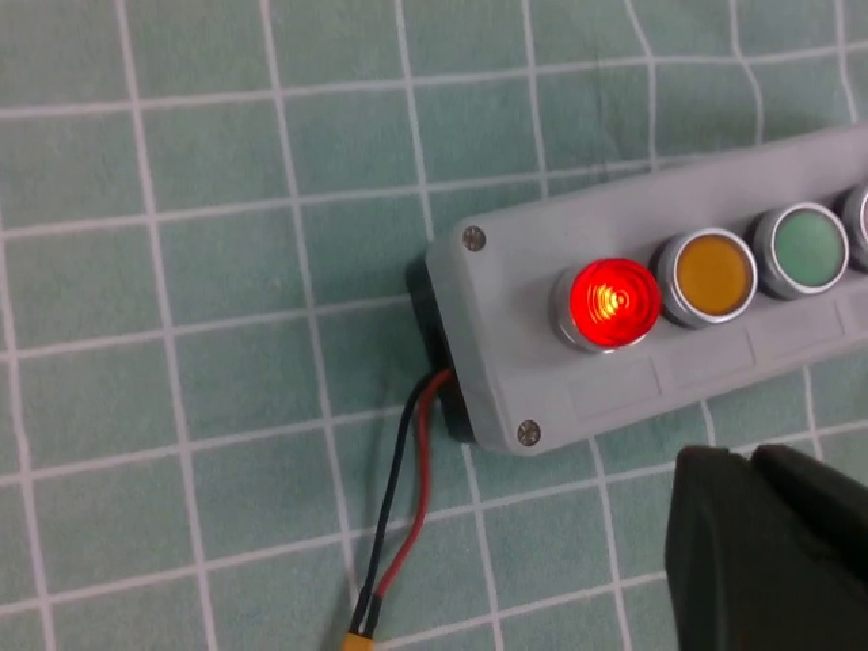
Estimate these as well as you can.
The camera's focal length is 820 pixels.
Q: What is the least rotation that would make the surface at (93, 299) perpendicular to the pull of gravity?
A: 0 deg
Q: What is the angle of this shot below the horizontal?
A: 75 deg
